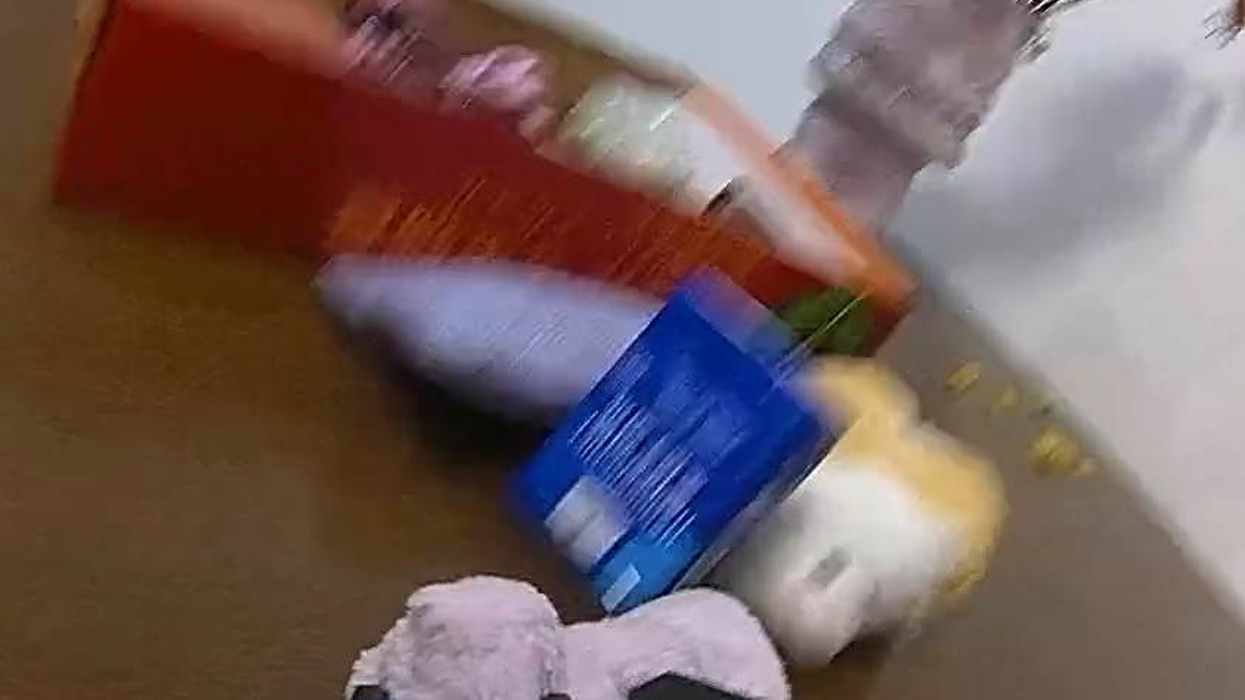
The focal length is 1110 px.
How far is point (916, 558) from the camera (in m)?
0.300
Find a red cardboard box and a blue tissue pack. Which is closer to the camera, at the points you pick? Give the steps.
Red cardboard box: at (222, 110), depth ≈ 30.0 cm
Blue tissue pack: at (697, 429), depth ≈ 25.9 cm
Compare the depths: 25.9 < 30.0
Closer to the camera: blue tissue pack
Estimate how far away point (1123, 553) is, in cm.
57.3
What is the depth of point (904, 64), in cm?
70.7
